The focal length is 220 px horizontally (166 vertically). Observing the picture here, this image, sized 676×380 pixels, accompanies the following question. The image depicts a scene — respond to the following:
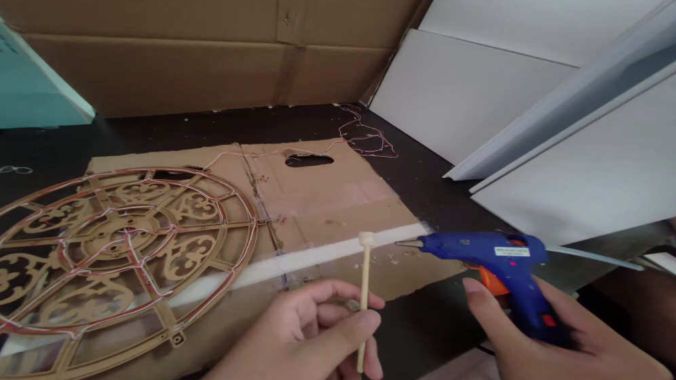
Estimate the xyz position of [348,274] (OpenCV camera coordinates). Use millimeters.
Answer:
(8, 116, 233)

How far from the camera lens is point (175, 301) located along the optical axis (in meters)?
0.177

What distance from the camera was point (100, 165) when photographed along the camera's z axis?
0.816 feet

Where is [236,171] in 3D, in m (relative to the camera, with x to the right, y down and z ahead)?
(-0.152, -0.037, 0.302)

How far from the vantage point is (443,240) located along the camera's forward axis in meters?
0.208

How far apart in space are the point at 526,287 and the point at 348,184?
225 millimetres

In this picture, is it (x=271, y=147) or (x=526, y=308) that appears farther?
(x=271, y=147)

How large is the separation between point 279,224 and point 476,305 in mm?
203

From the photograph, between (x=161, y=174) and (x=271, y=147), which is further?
(x=271, y=147)

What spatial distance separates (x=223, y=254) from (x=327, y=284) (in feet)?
0.381

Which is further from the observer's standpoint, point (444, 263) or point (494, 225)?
point (494, 225)

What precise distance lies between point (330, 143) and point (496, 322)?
36.8 cm

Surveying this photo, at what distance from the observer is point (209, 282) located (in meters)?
0.198

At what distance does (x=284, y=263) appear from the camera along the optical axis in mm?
225

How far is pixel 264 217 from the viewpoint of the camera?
258 millimetres

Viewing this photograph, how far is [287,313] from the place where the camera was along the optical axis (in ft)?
0.505

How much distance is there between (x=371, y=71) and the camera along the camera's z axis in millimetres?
519

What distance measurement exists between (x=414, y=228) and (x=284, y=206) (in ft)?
0.591

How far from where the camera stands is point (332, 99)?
578 mm

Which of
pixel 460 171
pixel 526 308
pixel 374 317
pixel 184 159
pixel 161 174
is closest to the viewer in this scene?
pixel 374 317

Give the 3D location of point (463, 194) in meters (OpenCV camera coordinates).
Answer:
(0.208, 0.008, 0.406)

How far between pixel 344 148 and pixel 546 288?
1.097 feet

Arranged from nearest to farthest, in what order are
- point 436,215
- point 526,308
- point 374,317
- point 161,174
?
point 374,317
point 526,308
point 161,174
point 436,215
